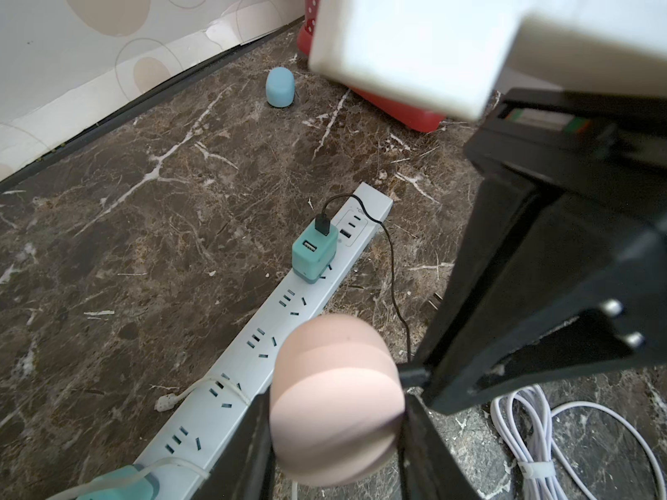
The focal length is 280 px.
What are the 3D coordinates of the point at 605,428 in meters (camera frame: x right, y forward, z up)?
(0.263, 0.269, -0.162)

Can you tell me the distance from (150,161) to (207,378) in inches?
10.71

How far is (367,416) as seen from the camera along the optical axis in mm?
78

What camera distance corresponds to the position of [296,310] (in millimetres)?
257

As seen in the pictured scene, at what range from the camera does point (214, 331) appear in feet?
0.888

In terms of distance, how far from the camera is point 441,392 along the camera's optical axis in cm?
10.0

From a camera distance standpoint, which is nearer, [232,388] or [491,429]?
[232,388]

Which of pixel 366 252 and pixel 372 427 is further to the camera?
pixel 366 252

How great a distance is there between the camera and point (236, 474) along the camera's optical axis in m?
0.062

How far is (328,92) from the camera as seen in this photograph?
1.474 feet

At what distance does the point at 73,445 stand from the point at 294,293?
0.204m

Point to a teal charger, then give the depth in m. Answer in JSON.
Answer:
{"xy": [314, 251], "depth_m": 0.235}

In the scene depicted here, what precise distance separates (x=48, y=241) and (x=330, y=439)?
370 millimetres

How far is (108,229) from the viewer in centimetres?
30.5

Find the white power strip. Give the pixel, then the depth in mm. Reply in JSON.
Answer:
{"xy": [241, 360], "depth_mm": 234}

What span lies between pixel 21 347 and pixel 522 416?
18.12 inches

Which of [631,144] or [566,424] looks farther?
[566,424]

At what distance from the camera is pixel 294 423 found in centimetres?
7.6

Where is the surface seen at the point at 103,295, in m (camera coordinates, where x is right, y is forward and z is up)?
(-0.224, 0.274, -0.042)
